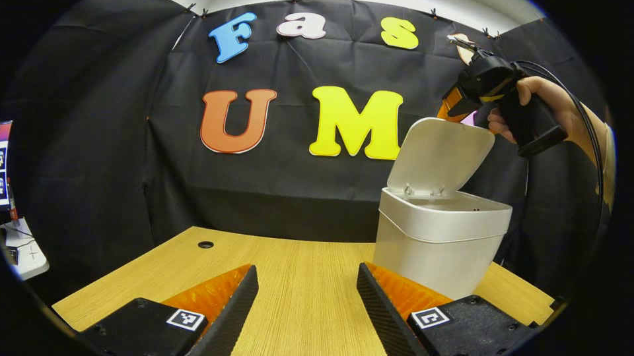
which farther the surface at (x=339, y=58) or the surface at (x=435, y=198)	surface at (x=339, y=58)
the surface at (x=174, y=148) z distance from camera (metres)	0.68
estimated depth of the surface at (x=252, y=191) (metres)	0.70
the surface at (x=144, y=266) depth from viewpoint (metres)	0.35
